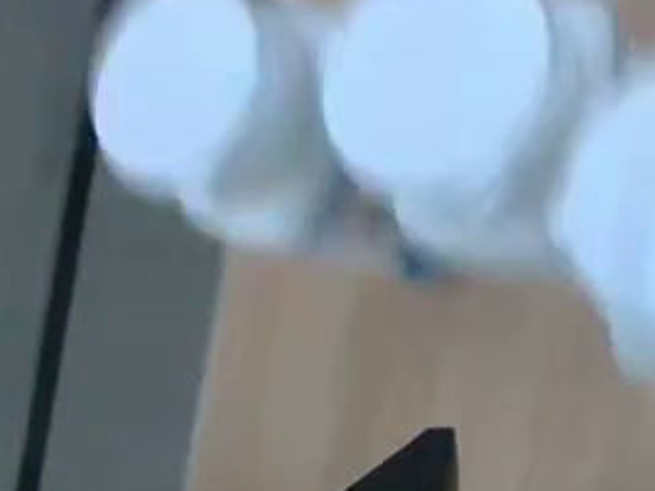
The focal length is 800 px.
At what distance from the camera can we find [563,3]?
0.112 metres

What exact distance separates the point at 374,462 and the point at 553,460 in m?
0.050

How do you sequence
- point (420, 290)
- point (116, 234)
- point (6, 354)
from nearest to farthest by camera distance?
point (420, 290), point (116, 234), point (6, 354)

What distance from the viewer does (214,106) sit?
5.61 inches

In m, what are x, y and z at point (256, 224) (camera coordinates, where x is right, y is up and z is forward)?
(-0.012, 0.004, 0.159)

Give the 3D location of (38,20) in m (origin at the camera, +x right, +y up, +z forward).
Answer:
(-0.644, 0.510, 2.086)

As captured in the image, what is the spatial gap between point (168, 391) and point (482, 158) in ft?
5.330

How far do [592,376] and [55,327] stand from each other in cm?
184.3

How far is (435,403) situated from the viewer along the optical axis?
200 mm

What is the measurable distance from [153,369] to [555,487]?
158.8 cm

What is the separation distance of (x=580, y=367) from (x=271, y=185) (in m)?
0.084

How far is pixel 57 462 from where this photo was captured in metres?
1.831

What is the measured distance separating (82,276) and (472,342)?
1.766 m

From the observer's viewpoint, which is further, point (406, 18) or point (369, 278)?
point (369, 278)

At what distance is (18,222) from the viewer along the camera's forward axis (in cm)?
203.4

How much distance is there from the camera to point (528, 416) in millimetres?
185

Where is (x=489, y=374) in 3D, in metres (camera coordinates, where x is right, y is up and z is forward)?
(0.040, -0.032, 0.193)

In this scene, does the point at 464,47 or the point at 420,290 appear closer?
the point at 464,47

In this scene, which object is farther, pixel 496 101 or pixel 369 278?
pixel 369 278

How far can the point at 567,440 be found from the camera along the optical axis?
0.584ft

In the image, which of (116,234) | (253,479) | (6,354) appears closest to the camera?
(253,479)

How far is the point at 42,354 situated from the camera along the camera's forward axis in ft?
6.272

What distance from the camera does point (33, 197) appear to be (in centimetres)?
201.2
